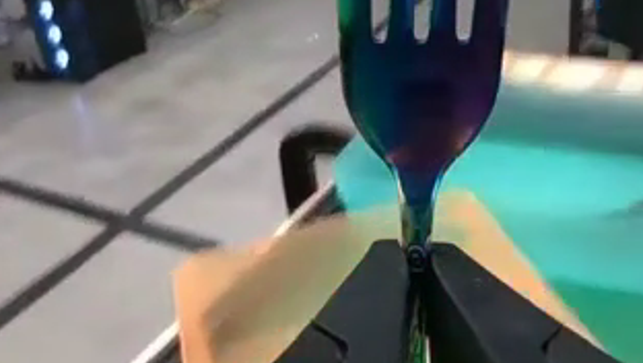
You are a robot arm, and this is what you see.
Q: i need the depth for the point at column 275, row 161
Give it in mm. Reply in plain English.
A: The point at column 275, row 161 lies at roughly 2365 mm from the camera.
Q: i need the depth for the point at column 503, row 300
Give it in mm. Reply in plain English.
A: The point at column 503, row 300 lies at roughly 82 mm from the camera.
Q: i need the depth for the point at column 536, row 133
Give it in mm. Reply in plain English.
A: The point at column 536, row 133 lies at roughly 567 mm from the camera.
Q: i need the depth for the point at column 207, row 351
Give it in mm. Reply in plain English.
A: The point at column 207, row 351 lies at roughly 392 mm from the camera.
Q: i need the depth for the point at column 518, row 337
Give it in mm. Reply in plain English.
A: The point at column 518, row 337 lies at roughly 72 mm from the camera.
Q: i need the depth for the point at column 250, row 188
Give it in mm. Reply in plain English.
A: The point at column 250, row 188 lies at roughly 2224 mm from the camera.
